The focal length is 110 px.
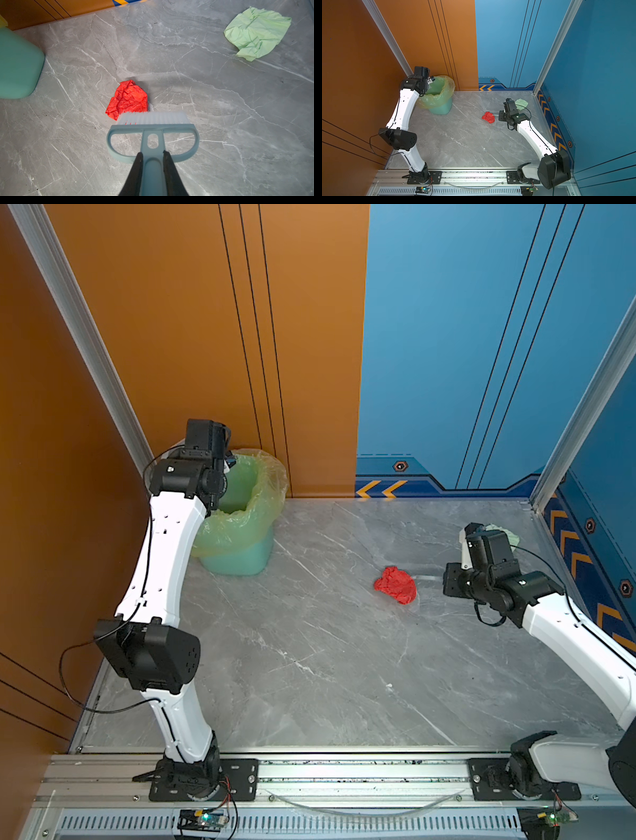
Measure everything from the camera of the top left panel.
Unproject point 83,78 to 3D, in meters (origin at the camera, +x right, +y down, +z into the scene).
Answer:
(-0.214, -0.047, 0.342)

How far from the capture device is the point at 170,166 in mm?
67

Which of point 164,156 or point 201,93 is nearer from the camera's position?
point 164,156

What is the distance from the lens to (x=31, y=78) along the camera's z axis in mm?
360

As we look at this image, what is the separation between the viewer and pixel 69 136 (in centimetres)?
30.5

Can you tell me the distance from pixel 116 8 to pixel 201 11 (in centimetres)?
28.1

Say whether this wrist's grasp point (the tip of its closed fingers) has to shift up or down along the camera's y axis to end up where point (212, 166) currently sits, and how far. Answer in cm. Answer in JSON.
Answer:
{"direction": "down", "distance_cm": 8.5}

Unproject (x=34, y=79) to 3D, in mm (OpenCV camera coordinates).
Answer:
(-396, -49, 369)

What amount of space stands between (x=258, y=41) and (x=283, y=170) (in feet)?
0.789

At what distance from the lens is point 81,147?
290 mm

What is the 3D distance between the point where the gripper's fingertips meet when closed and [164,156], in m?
0.022

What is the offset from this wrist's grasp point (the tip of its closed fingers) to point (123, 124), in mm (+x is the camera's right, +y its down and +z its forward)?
(-30, -20, 23)

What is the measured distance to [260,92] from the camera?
0.235 metres

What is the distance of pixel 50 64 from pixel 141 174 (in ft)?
1.644

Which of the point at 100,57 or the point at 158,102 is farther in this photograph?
the point at 100,57

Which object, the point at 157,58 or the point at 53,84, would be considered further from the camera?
the point at 53,84

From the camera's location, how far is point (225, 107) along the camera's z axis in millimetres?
242

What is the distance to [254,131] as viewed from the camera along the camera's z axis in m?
0.221

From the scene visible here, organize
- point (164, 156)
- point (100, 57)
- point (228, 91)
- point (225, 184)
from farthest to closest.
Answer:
1. point (100, 57)
2. point (228, 91)
3. point (225, 184)
4. point (164, 156)

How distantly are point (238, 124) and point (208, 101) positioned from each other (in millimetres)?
70

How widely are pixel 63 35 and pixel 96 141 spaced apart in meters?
0.389

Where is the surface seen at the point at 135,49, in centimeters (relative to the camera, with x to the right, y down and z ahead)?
(-5.3, -12.5, 32.8)

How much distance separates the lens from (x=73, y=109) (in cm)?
32.3

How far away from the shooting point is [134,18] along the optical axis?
0.358m

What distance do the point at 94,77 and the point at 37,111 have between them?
212 millimetres

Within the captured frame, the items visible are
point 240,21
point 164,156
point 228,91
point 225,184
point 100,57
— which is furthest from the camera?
point 100,57

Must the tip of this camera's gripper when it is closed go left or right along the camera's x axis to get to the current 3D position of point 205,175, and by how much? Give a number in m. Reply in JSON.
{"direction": "right", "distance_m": 0.106}
